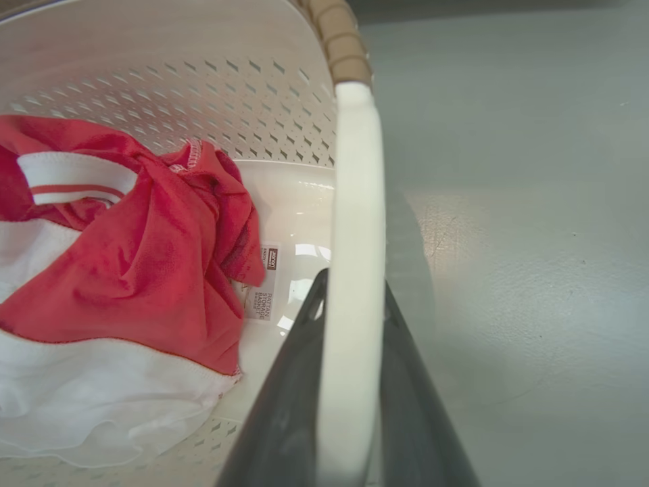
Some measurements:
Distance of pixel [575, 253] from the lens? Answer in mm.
around 184 millimeters
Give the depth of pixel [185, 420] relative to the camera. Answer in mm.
around 209 millimeters
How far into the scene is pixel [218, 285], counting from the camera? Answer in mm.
around 219 millimeters
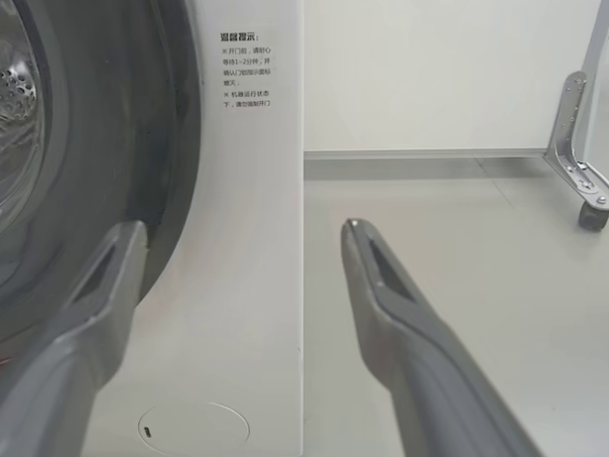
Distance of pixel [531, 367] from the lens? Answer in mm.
around 708 millimeters
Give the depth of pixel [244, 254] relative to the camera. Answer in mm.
around 392 millimeters
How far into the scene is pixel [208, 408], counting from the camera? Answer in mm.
around 496 millimeters
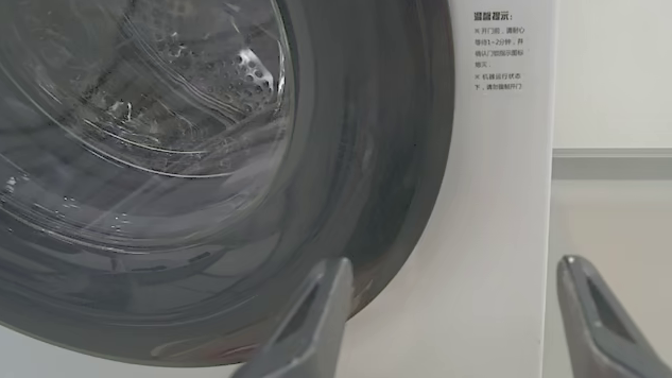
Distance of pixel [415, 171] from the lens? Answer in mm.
around 321 millimeters
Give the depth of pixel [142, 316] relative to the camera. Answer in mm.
around 462 millimeters
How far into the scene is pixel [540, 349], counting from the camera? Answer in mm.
around 436 millimeters
